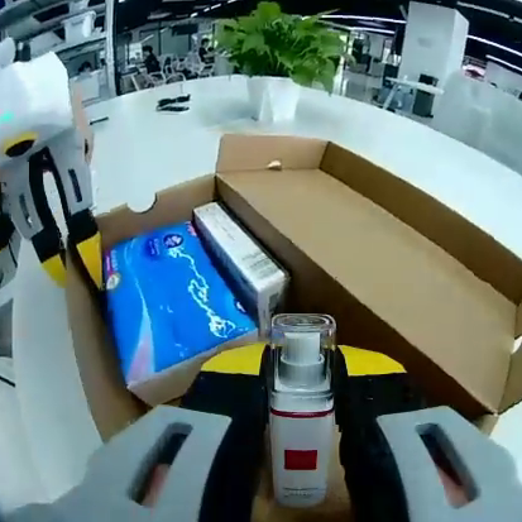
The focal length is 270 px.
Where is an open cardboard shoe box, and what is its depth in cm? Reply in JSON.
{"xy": [412, 255], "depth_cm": 21.1}
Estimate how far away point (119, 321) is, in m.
0.149
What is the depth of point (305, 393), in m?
0.091
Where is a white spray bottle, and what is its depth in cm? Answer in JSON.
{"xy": [301, 426], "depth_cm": 7.8}
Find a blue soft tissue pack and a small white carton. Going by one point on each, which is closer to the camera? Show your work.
Blue soft tissue pack: at (168, 296), depth ≈ 17.3 cm
Small white carton: at (243, 259), depth ≈ 19.7 cm
Compare the depths: 17.3 < 19.7
Answer: blue soft tissue pack
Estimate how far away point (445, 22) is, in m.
3.172
